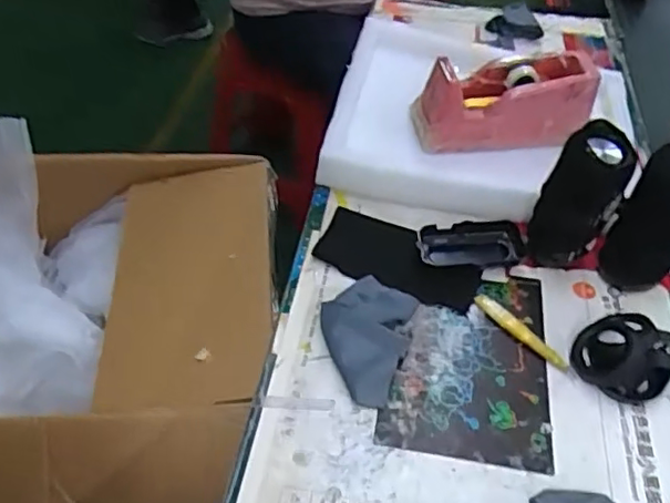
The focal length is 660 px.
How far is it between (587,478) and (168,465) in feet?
1.18

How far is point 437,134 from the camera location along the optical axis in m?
0.76

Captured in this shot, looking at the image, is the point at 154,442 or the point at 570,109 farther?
the point at 570,109

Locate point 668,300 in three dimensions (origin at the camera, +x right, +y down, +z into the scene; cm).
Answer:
(32.8, 4.9, 64.6)

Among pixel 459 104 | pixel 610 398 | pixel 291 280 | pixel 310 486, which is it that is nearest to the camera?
pixel 310 486

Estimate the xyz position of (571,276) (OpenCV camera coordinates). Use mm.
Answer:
(244, 26, 677)

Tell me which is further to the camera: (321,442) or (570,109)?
(570,109)

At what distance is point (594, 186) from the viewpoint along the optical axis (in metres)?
0.61

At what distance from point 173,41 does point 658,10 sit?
6.279 feet

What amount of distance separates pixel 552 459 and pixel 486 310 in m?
0.15

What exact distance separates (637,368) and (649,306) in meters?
0.10

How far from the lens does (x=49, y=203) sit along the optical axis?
0.92m

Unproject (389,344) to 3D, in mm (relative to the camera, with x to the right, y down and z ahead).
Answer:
(49, 84, 598)

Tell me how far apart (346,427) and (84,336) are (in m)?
0.34

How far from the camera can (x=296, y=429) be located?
1.786ft

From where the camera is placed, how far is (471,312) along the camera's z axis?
0.63 m

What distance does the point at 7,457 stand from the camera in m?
0.58

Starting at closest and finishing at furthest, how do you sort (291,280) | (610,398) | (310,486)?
(310,486)
(610,398)
(291,280)

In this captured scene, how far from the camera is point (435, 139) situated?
76.5 cm

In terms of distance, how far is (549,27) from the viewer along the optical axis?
1.06 m

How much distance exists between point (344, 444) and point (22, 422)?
29.5cm

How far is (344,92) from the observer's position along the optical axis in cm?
81.1

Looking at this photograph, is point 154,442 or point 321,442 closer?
point 321,442
